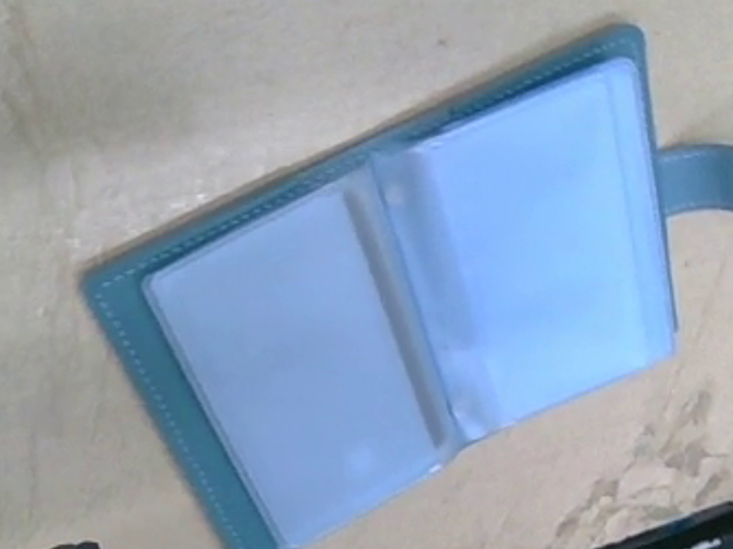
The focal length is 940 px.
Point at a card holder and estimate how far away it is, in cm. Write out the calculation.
Pixel: (423, 289)
Endpoints: (161, 428), (700, 146)
Size in the image = sqrt((700 - 161)**2 + (428 - 146)**2) = 608 px
Real size ~ 17.4 cm
Depth = focal length * real size / size in the image = 940 * 17.4 / 608 = 26.9 cm
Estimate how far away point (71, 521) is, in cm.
25.1
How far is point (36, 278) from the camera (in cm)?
21.6
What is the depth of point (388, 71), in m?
0.23
